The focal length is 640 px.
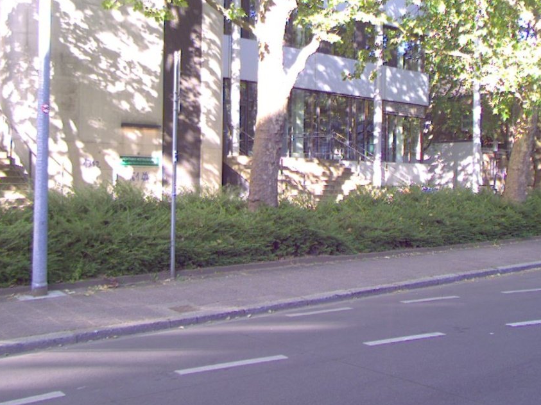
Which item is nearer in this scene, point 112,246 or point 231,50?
point 112,246

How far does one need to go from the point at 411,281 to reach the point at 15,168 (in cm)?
1103

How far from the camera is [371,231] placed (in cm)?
1270

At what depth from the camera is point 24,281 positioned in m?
8.15

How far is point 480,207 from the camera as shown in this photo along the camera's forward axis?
626 inches

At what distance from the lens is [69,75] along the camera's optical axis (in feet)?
54.3

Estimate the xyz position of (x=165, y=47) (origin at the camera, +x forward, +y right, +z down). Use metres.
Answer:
(18.39, -3.07, -4.37)

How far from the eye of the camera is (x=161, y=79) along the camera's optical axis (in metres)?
18.3

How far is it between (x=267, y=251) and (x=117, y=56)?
9165 mm

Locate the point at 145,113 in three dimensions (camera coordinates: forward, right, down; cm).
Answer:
(1804, -358, -247)

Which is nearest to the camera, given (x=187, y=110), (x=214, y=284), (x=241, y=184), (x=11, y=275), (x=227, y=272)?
(x=11, y=275)

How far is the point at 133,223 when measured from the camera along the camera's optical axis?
9.81 metres

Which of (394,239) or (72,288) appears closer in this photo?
(72,288)

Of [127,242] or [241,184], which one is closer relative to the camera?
[127,242]

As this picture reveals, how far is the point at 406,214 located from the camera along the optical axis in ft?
47.2

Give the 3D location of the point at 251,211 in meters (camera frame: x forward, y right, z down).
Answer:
(11.25, -0.34, 0.15)

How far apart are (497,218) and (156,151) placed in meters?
9.41

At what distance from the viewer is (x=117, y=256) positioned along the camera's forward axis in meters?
9.08

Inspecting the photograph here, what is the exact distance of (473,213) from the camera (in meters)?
15.3

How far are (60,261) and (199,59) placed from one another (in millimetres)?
11639

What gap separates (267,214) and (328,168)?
12244 millimetres

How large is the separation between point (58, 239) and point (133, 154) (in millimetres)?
9117

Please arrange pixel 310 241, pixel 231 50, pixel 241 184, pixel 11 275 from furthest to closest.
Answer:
pixel 231 50
pixel 241 184
pixel 310 241
pixel 11 275
